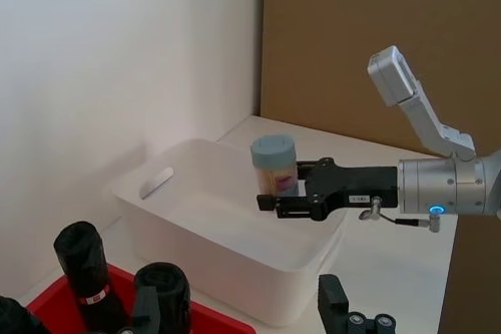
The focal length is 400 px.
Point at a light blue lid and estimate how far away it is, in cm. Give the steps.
Position in the image: (273, 151)
Endpoints: (252, 151), (295, 151)
Size in the image = 295 − 252 = 43 px
Actual size ≈ 4.7 cm
Depth = focal length × actual size ÷ size in the image = 400 × 4.7 ÷ 43 = 43.7 cm
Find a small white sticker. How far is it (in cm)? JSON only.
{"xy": [362, 199], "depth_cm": 41.0}
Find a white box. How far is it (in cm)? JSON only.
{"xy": [259, 262], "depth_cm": 42.2}
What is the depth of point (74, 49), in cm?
51.0
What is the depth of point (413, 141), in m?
0.824
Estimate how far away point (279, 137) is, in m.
0.446
